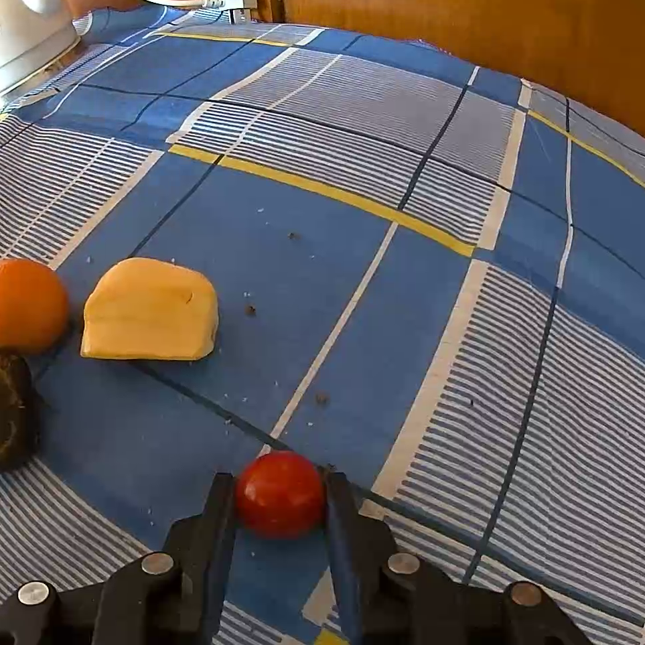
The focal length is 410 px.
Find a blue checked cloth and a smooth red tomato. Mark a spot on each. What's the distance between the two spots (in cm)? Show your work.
Blue checked cloth: pixel (560, 365), depth: about 13.4 cm
Smooth red tomato: pixel (281, 489), depth: about 10.9 cm
Gap in the image plane: about 11.5 cm
Depth gap = 13.4 - 10.9 = 2.5 cm
Straight-line distance = sqrt(gap in the image plane^2 + depth gap^2) = sqrt(11.5^2 + 2.5^2) = 11.8 cm
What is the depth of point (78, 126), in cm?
21.7
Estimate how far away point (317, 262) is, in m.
0.160
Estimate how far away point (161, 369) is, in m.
0.146
